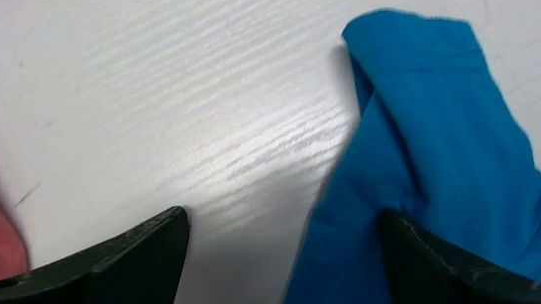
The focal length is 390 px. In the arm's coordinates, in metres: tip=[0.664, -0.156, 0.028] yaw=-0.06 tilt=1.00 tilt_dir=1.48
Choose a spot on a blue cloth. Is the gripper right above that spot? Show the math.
Blue cloth: pixel (439, 152)
Where the gripper would land: (282, 216)
Offset right in the picture ~ 0.056 m
Offset up in the picture ~ 0.023 m
Picture right, in the arm's axes = (cos(yaw), sin(yaw)) = (cos(-0.06), sin(-0.06)) = (0.998, -0.060)
Picture up, in the arm's axes = (-sin(yaw), cos(yaw)) = (0.060, 0.998)
Move = offset right * picture right + offset up * picture up = 0.056 * (0.998, -0.060) + 0.023 * (0.060, 0.998) = (0.057, 0.020) m
Target = tip + move = (0.664, -0.156) + (0.057, 0.020) = (0.721, -0.136) m
Length of the move = sqrt(0.057**2 + 0.020**2) = 0.060 m
Lined up (within 0.02 m)? 0.060 >= 0.02, so no
